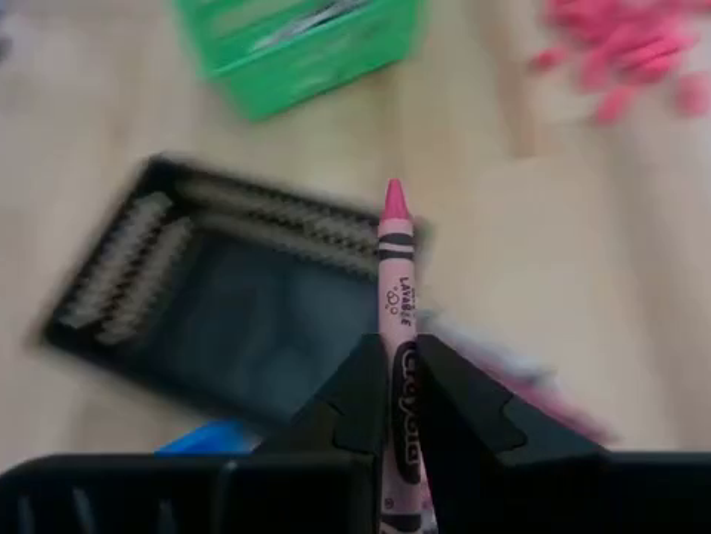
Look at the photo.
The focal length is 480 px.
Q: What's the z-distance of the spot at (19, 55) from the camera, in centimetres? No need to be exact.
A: 40 centimetres
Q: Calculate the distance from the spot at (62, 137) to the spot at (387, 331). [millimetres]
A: 346 millimetres
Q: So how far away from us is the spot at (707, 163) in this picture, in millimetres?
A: 270 millimetres
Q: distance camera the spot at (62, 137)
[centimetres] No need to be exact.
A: 35 centimetres
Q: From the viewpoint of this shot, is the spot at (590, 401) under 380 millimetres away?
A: yes
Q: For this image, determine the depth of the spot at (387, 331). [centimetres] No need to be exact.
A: 10 centimetres
